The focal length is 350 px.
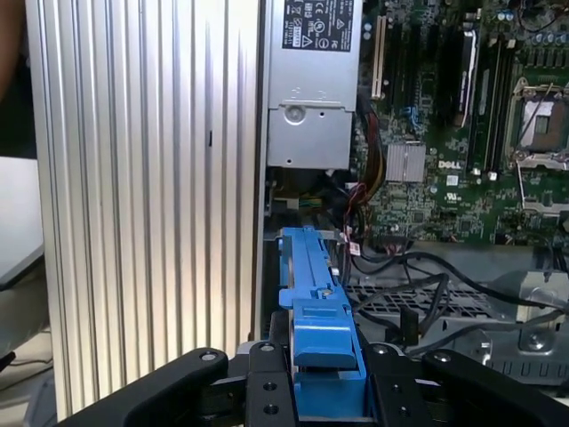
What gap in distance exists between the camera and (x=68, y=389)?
0.483 m

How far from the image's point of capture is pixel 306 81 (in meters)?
0.264

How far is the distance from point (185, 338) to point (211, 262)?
0.364 ft

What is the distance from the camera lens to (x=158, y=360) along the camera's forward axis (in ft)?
1.560

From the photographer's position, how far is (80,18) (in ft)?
1.362

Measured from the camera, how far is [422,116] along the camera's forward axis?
0.406 meters

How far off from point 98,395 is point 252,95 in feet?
1.498

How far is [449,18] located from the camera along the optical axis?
15.40 inches

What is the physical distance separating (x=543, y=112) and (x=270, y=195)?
0.343 meters

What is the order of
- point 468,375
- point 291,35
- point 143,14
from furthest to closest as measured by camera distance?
point 143,14, point 291,35, point 468,375

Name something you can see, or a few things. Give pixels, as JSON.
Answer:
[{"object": "disk", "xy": [313, 294]}]

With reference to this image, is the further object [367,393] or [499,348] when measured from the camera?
[499,348]

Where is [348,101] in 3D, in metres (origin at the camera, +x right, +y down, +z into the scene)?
(0.049, -0.088, 0.266)

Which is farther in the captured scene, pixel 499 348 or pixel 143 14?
pixel 143 14

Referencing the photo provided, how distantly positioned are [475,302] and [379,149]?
0.217m

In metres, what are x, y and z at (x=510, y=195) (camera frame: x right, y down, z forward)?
(0.273, -0.028, 0.420)

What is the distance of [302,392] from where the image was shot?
104 mm

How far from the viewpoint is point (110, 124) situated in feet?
1.455
